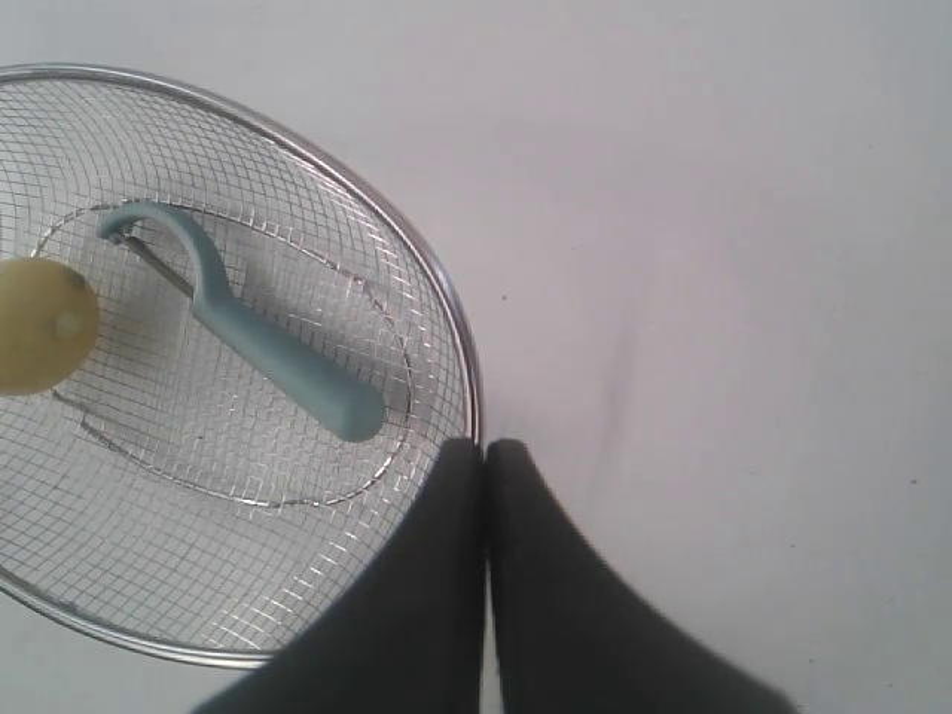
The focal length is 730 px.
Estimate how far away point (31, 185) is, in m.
0.348
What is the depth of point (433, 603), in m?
0.074
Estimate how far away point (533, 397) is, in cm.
29.4
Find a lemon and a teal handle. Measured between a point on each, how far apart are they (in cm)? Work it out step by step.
Lemon: at (48, 301), depth: about 30.7 cm
Teal handle: at (332, 394), depth: about 28.9 cm
Gap across the image: about 12.6 cm
Depth gap = 30.7 - 28.9 = 1.8 cm
Straight-line distance = sqrt(gap across the image^2 + depth gap^2) = sqrt(12.6^2 + 1.8^2) = 12.7 cm
